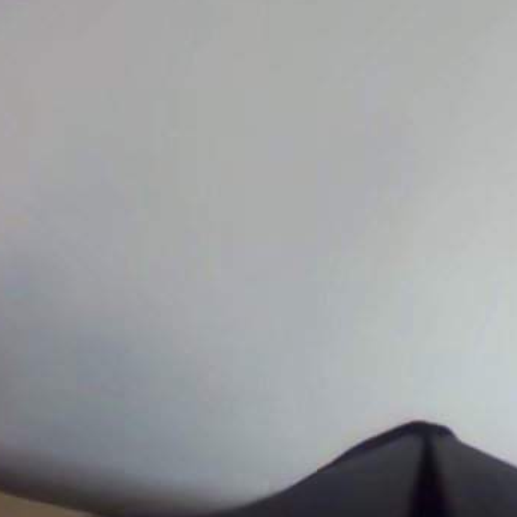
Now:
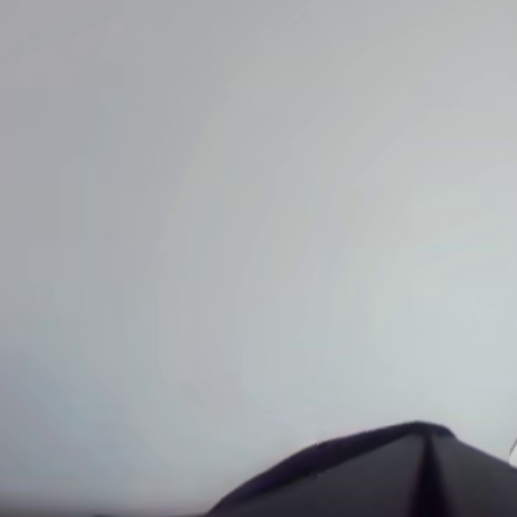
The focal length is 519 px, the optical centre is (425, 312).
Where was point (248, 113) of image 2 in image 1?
[477, 173]
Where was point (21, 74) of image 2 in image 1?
[271, 124]
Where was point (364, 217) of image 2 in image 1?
out of view
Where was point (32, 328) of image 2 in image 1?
[262, 346]
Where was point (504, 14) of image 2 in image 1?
out of view
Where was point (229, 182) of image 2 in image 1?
[456, 233]
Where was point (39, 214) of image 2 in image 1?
[283, 249]
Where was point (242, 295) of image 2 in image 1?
[456, 330]
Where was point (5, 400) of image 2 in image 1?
[224, 406]
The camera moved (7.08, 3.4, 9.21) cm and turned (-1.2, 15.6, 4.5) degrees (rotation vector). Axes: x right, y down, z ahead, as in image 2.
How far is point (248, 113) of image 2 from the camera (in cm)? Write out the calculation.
In image 1: (477, 173)
Lens distortion: too large to triangulate
Depth by eye ≈ 49.2 cm
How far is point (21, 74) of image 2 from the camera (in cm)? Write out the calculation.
In image 1: (271, 124)
Lens distortion: too large to triangulate
Depth by eye ≈ 32.2 cm
